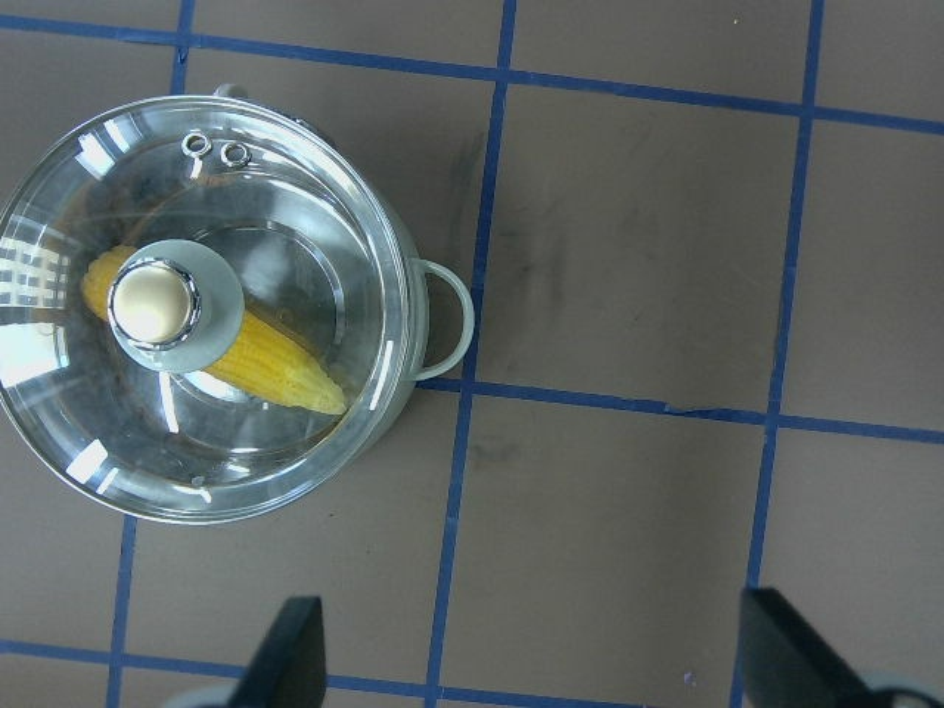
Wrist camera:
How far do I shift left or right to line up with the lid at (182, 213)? 0.205 m left
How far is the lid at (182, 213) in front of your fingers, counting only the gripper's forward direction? 0.299 m
